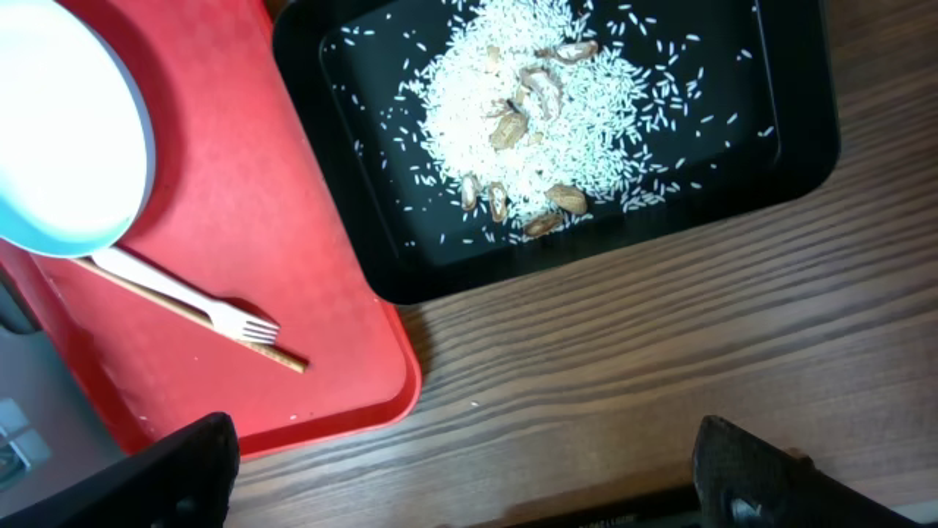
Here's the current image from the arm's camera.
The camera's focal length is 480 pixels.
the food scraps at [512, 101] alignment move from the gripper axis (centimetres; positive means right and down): [2.7, -4.0]
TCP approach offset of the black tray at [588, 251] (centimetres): 19.3
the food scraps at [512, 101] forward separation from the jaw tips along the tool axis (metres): 0.229
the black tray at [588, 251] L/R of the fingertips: right
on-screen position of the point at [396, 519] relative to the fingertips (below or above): below
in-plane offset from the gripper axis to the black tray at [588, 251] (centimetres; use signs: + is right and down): [7.3, 4.2]
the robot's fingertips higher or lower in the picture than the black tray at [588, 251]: lower
